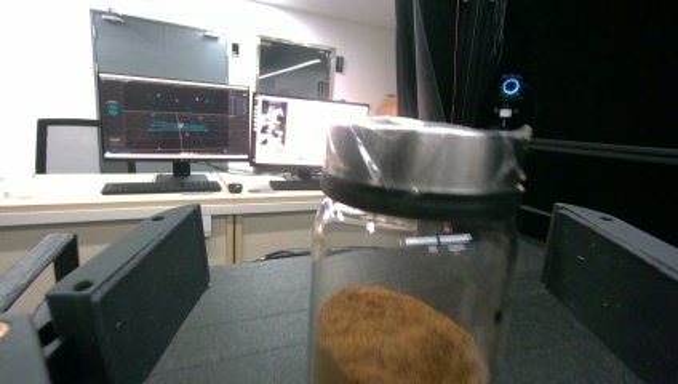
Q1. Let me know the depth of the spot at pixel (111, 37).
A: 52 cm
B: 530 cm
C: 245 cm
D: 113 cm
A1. C

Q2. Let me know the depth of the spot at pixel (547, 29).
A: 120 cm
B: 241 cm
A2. A

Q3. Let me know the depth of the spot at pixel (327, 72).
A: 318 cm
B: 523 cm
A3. A

